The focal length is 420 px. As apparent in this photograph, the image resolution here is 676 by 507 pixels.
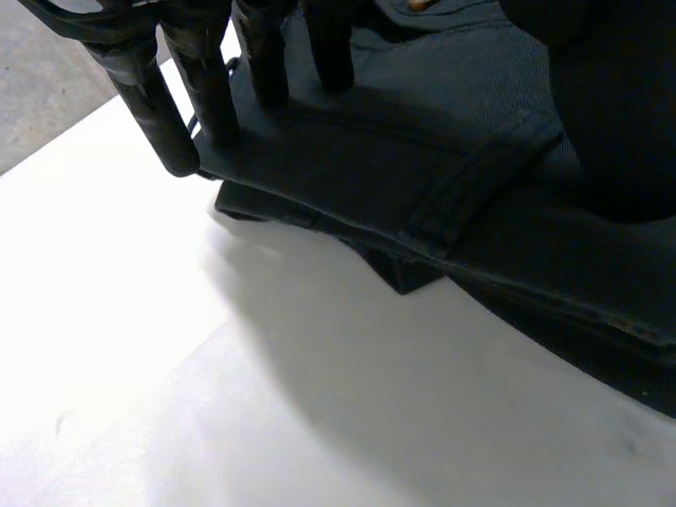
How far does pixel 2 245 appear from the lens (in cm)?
30.7

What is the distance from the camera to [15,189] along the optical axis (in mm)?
415

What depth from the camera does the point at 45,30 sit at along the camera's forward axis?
507 mm

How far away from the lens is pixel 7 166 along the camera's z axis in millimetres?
534

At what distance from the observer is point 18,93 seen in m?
0.513

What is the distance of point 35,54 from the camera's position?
0.509 m

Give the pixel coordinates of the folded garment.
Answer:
[444, 180]

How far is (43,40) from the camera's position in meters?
0.509
